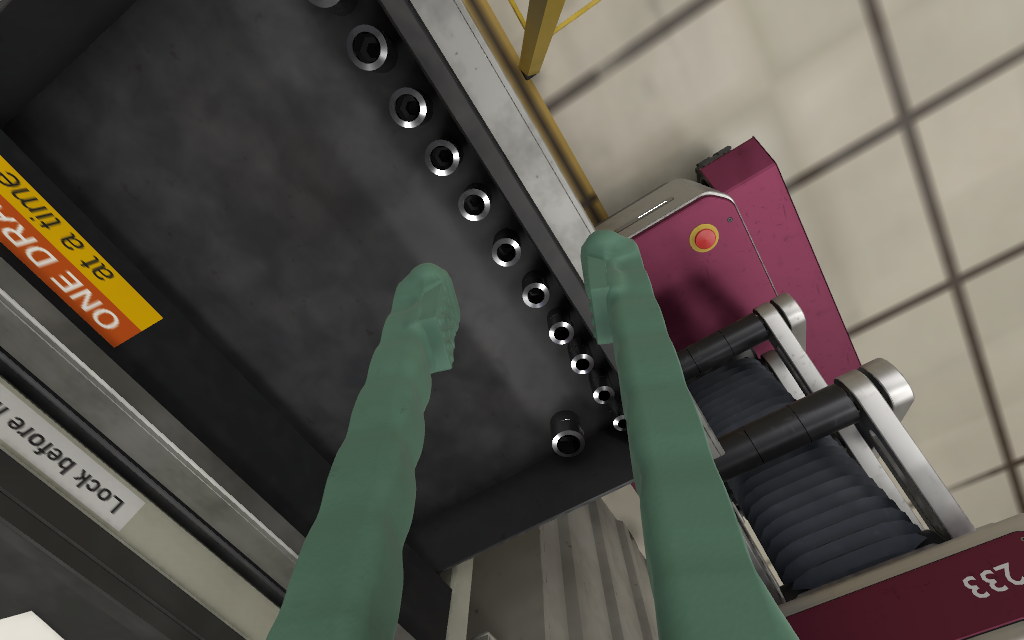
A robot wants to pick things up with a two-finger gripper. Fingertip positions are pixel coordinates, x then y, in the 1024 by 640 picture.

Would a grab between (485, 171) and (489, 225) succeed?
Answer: Yes

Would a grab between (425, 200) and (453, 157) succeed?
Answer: No

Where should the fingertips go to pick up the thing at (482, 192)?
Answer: [[451, 187], [499, 209]]

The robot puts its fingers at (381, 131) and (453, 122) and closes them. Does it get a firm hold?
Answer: No

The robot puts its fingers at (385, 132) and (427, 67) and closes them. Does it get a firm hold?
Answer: Yes

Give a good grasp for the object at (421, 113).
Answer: [[412, 73], [417, 139]]

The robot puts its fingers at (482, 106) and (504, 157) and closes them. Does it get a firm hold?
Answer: No

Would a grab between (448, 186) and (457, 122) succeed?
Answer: Yes

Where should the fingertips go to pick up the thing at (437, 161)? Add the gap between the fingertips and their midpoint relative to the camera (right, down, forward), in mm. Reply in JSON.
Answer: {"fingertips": [[437, 185], [456, 121]], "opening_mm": 58, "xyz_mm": [-58, -148, 442]}

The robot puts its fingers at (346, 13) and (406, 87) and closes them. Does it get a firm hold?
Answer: No

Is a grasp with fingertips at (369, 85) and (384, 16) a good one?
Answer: Yes

